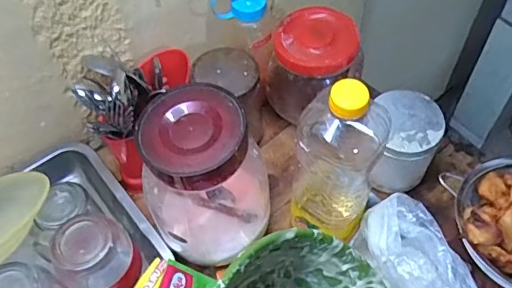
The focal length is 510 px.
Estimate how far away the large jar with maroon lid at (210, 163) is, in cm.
52.7
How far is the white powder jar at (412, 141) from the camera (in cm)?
60.8
